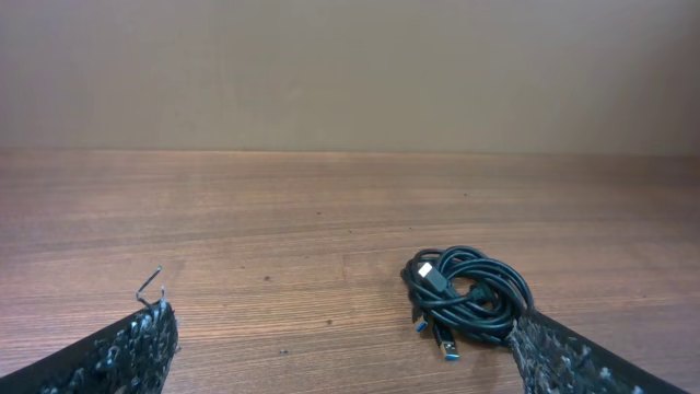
Cam view up-or-down from the tool axis for the small plug at (441, 332): down
jaw tips to the small plug at (441, 332) forward along the gripper's axis: 0.153 meters
the small plug at (441, 332) side-to-side offset from the gripper axis: right: 0.079 meters
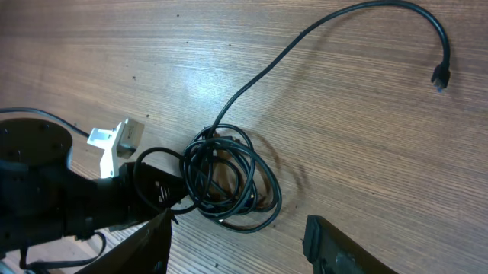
Cam view up-or-down from the tool axis for the small plug at (441, 75): up
jaw tips to the small plug at (441, 75) forward along the gripper's axis: 0.187 meters
the small plug at (441, 75) side-to-side offset from the gripper axis: right: 0.205 meters
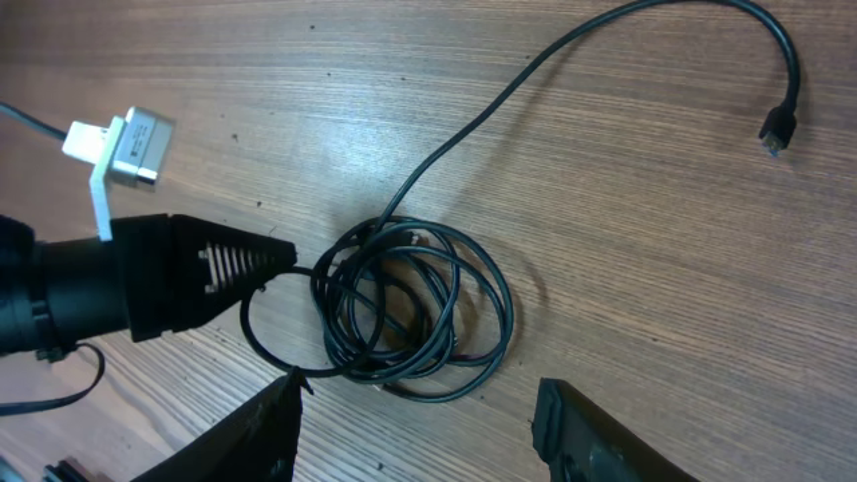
Cam view up-or-down from the tool axis for the small plug at (781, 122): up
jaw tips to the small plug at (781, 122) forward along the gripper's axis: 0.182 meters
the small plug at (781, 122) side-to-side offset from the gripper axis: right: 0.204 meters
